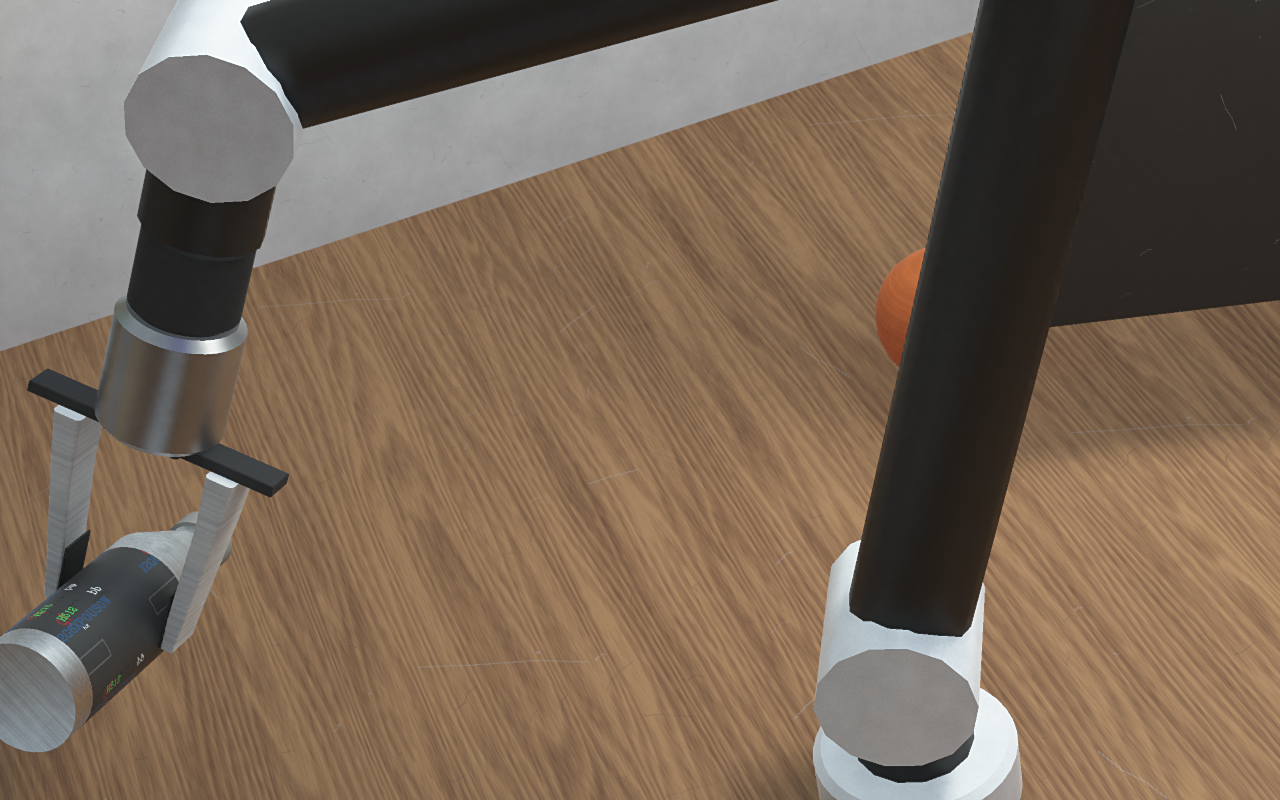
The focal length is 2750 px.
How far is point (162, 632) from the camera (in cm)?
127.0
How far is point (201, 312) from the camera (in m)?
1.19
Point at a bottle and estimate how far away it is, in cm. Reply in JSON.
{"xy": [89, 637], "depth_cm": 122.6}
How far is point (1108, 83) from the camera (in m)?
1.03
